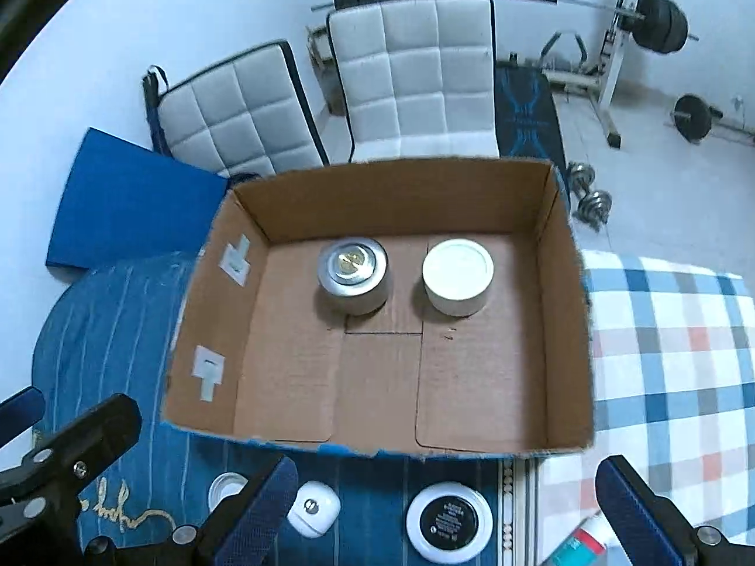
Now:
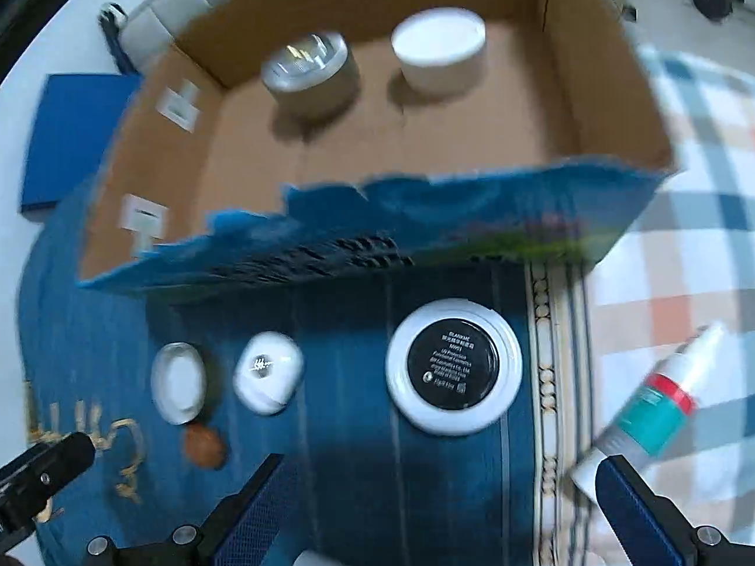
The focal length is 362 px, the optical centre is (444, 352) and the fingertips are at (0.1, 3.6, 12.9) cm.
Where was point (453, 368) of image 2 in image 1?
[449, 525]
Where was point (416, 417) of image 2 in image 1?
[425, 552]
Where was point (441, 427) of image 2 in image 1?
[440, 559]
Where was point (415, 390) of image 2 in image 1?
[424, 537]
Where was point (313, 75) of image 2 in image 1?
[359, 286]
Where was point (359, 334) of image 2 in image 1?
[384, 495]
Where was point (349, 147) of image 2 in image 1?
[380, 348]
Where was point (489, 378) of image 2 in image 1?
[472, 532]
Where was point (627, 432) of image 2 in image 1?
[557, 565]
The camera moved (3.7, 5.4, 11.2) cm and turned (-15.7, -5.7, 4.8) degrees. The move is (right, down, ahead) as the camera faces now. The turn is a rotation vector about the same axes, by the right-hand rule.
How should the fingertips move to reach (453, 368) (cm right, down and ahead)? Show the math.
In image 1: (449, 525)
Lens distortion: too large to triangulate
Estimated depth: about 19.0 cm
Right of the camera = (x - centre x) * depth / focal length = (453 - 444) * 19.0 / 362 = 0.5 cm
Down from the camera = (y - centre y) * depth / focal length = (368 - 352) * 19.0 / 362 = 0.8 cm
Offset = (right, down, depth) - fingertips = (0.5, 0.8, 19.0) - (0.1, 3.6, 12.9) = (0.4, -2.8, 6.1) cm
Between the fingers? no
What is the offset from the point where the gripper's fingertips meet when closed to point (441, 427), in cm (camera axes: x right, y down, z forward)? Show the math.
In image 1: (440, 559)
Lens distortion: noticeable, but triangulation still works here
Without the rotation = (440, 559) rotated by (15.7, 5.7, -4.8) degrees = (487, 442)
Shift in x = 487 - 441 = 46 px
Pixels from centre = 487 - 444 = 43 px
Depth = (focal length * move right - pixels from centre * move ahead) / shift = (362 * 3.7 - 43 * 11.2) / 46 = (1339.4 - 481.6) / 46 = 857.8 / 46 = 18.6 cm
Right of the camera = (x - centre x) * depth / focal length = (441 - 444) * 18.6 / 362 = -0.2 cm
Down from the camera = (y - centre y) * depth / focal length = (427 - 352) * 18.6 / 362 = 3.9 cm
Offset = (right, down, depth) - fingertips = (-0.2, 3.9, 18.6) - (0.1, 3.6, 12.9) = (-0.3, 0.3, 5.7) cm
Between the fingers? no
